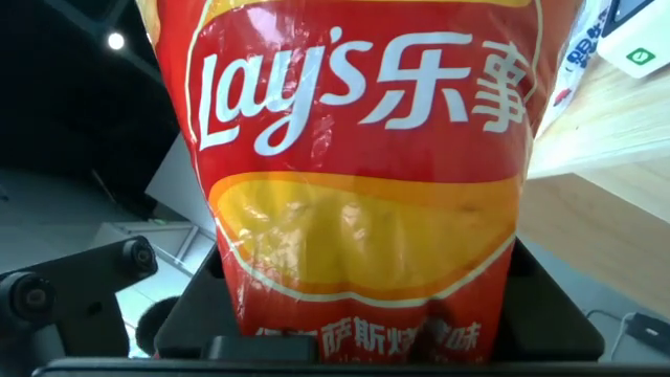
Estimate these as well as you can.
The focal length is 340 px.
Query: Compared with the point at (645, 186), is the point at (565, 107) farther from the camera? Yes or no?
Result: Yes.
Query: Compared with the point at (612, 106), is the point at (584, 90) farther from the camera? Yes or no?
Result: Yes.
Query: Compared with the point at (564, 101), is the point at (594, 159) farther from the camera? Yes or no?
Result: No.
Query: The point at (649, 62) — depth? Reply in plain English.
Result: 320 millimetres, roughly.
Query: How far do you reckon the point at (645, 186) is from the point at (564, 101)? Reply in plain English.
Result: About 177 millimetres.
